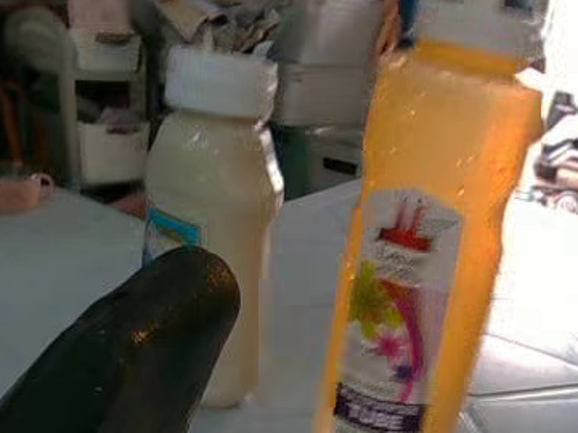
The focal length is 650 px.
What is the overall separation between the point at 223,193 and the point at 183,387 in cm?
16.3

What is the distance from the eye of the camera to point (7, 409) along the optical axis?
0.214 ft

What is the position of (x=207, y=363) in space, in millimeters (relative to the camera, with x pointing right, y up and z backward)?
(-12, -21, -95)

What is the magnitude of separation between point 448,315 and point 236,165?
0.09m

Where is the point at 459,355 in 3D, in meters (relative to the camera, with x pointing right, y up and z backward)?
(0.056, -0.045, -0.208)

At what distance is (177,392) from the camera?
0.268 ft

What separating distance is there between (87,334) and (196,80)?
7.16 inches

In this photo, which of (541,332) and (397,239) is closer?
(397,239)

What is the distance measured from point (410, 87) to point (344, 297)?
0.07 meters

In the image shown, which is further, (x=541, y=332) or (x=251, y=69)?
(x=541, y=332)

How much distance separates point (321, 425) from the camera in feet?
0.77

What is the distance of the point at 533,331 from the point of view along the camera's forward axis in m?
0.38

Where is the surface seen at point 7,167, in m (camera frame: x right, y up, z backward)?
(-0.531, 0.090, -1.319)

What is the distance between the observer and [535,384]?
0.32 m

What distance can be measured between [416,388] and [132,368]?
6.11 inches

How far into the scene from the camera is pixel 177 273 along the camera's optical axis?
3.68 inches

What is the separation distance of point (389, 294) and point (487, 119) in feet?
0.20

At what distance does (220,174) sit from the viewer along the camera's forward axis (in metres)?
0.24

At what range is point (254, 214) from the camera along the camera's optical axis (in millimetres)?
244

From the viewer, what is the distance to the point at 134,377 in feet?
0.23
